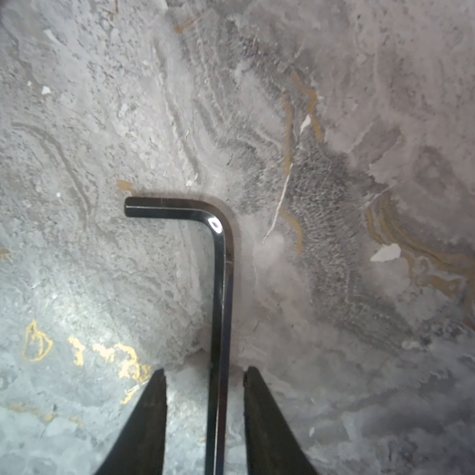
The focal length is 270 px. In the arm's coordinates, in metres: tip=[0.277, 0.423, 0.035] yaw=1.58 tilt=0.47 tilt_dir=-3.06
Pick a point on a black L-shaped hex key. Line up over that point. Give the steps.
Black L-shaped hex key: at (168, 208)
Going straight down, the gripper lands at: (200, 356)
Offset right in the picture ~ -0.013 m
Offset up in the picture ~ 0.060 m
Picture right, in the arm's axes = (cos(yaw), sin(yaw)) = (cos(1.58), sin(1.58)) = (-0.009, 1.000)
Picture up, in the arm's axes = (-sin(yaw), cos(yaw)) = (-1.000, -0.009)
Move = offset right * picture right + offset up * picture up = -0.013 * (-0.009, 1.000) + 0.060 * (-1.000, -0.009) = (-0.060, -0.014) m
Target = tip + move = (0.277, 0.423) + (-0.060, -0.014) = (0.217, 0.409) m
Distance to move = sqrt((-0.060)**2 + (-0.014)**2) = 0.062 m
Lined up before the move (within 0.02 m)? 0.062 >= 0.02, so no
